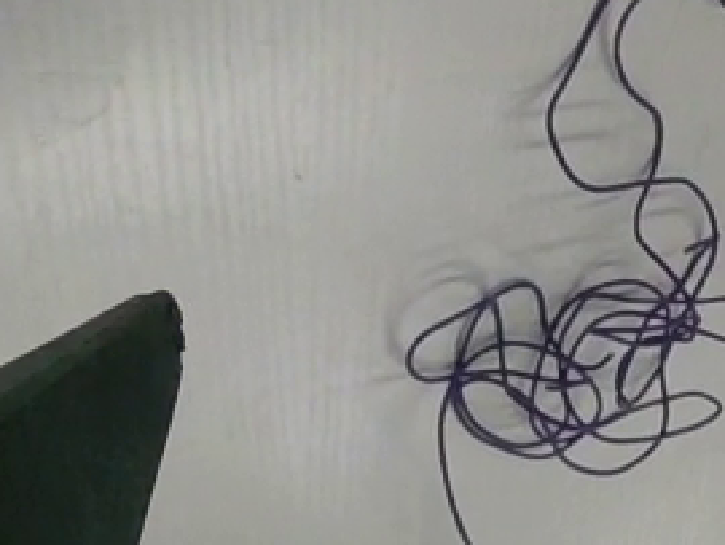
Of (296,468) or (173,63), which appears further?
(296,468)

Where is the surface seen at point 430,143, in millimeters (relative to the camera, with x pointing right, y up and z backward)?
(20, 36, -295)

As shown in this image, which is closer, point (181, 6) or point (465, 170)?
point (181, 6)

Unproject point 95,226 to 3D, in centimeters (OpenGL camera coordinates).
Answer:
(-6.5, 1.2, -26.9)

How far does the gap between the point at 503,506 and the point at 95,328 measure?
0.918 feet

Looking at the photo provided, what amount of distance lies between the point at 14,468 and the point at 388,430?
24.5 centimetres

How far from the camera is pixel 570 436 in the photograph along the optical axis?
383 mm

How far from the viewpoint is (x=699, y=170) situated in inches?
13.50

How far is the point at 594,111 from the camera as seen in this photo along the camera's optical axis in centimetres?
31.2

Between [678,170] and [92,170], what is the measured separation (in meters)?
0.19

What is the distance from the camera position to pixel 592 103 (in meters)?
0.31

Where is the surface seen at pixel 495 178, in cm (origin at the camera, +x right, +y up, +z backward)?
(4.0, 2.8, -31.0)

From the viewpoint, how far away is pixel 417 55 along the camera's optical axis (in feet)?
0.92

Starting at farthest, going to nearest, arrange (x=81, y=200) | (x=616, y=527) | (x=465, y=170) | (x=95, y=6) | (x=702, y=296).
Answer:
(x=616, y=527) > (x=702, y=296) > (x=465, y=170) > (x=81, y=200) > (x=95, y=6)

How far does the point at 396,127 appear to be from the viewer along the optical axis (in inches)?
11.33

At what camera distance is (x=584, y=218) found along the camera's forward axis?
0.33m

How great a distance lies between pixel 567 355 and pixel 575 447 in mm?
45

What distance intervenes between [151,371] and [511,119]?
0.599 ft

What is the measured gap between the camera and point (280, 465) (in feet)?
1.10

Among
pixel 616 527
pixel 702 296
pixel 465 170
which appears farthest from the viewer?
pixel 616 527

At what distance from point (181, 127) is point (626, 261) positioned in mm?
162

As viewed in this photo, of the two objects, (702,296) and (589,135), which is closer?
(589,135)

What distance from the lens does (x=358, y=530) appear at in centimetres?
36.2
